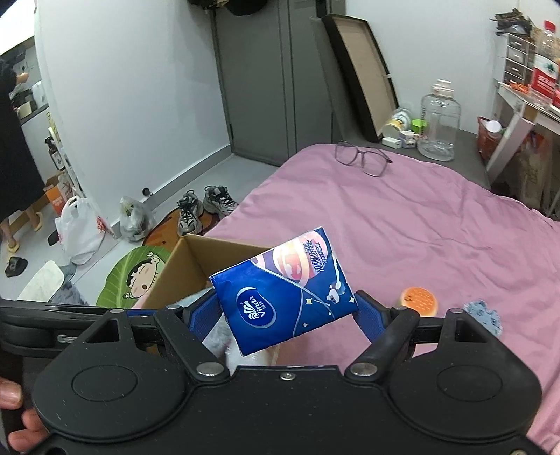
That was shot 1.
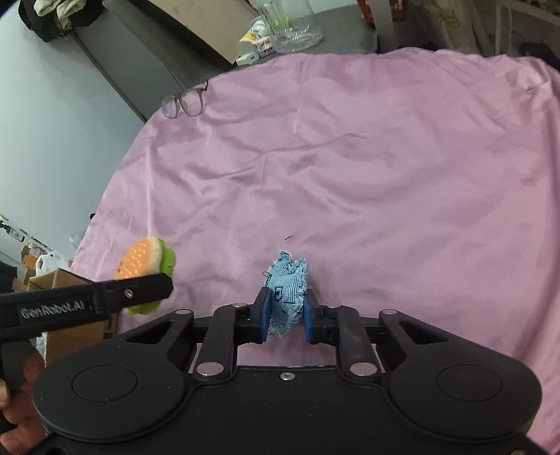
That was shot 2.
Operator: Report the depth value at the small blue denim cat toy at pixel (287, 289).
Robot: 135 millimeters
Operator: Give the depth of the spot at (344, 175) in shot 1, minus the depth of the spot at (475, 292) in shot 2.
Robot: 384 millimeters
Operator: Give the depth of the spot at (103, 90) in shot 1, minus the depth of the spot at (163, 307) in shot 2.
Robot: 599 millimeters
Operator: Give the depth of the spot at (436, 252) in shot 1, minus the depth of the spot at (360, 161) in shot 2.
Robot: 139 millimeters
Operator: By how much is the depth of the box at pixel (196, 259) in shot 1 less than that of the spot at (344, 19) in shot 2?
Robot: 179 millimeters
